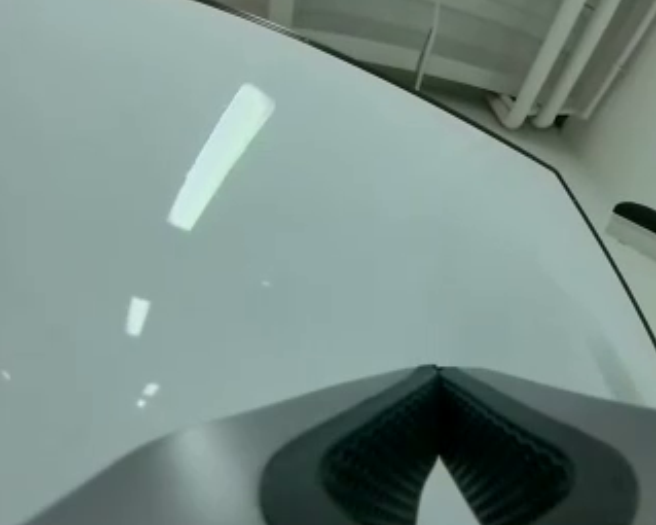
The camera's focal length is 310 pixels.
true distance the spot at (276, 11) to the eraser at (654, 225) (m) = 1.511
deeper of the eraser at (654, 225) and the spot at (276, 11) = spot at (276, 11)
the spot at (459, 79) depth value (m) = 1.313
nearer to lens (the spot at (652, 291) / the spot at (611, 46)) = spot at (652, 291)
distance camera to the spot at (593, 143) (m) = 1.186
